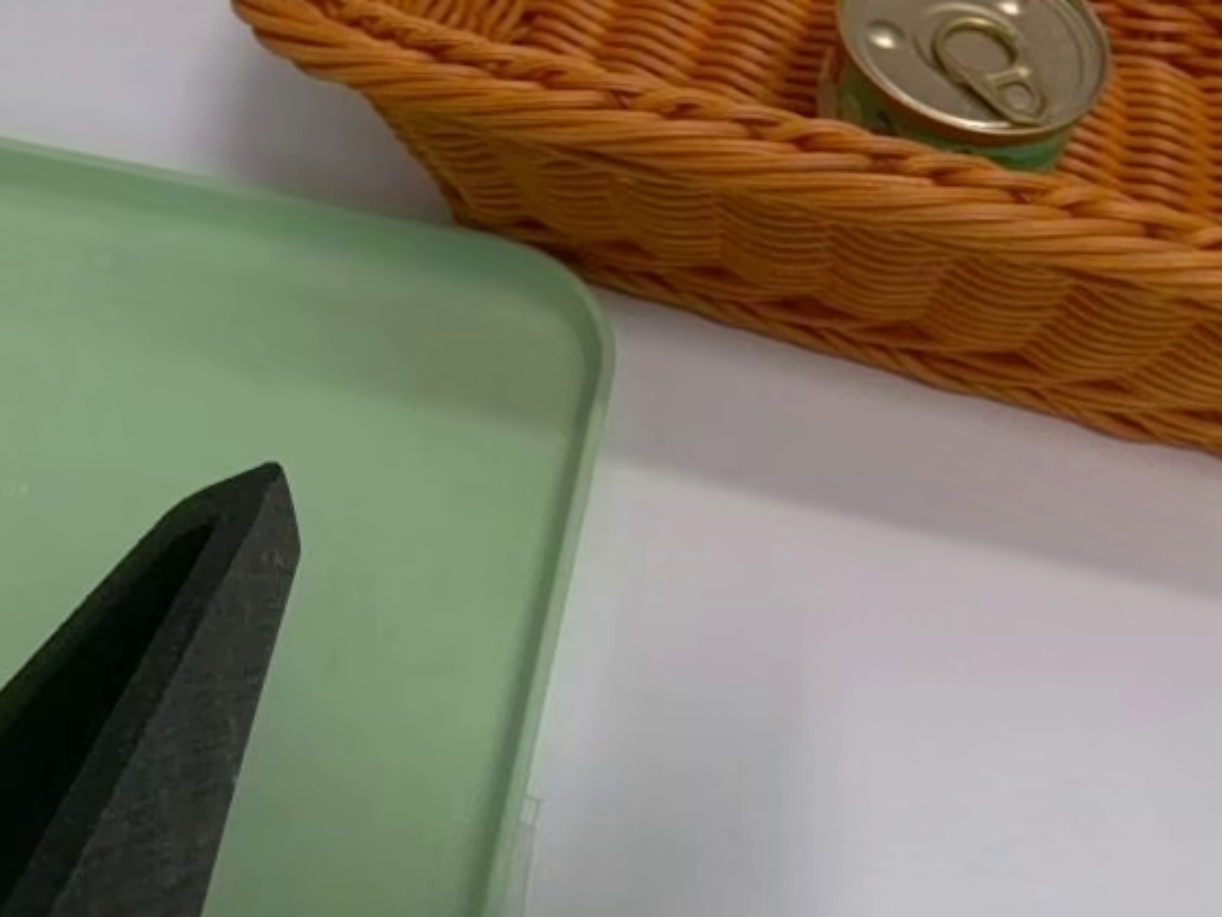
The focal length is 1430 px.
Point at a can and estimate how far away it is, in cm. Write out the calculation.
Pixel: (966, 60)
Edge pixels: (837, 12), (1104, 83)
Apparent size = √((1104 - 837)² + (83 - 12)²) = 276 px
Actual size ≈ 6.5 cm
Depth = focal length · actual size / apparent size = 1430 · 6.5 / 276 = 33.7 cm
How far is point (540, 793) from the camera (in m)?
0.280
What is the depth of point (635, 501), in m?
0.317
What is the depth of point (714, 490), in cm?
32.2
